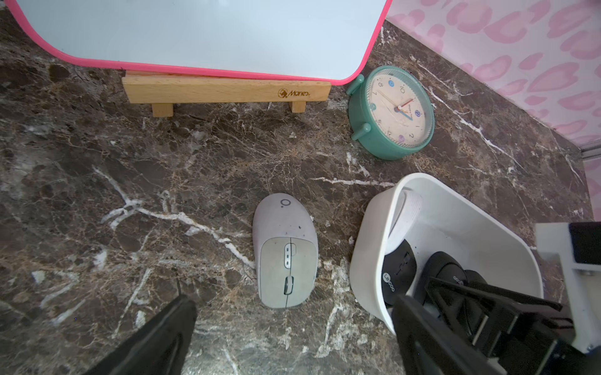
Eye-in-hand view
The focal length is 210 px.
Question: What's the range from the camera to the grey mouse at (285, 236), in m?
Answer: 0.20 metres.

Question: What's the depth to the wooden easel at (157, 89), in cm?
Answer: 17 centimetres.

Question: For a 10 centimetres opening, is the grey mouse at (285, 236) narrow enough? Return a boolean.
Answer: True

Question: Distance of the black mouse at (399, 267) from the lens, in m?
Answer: 0.24 metres.

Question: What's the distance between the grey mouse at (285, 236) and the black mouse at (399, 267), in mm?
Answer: 143 millimetres.

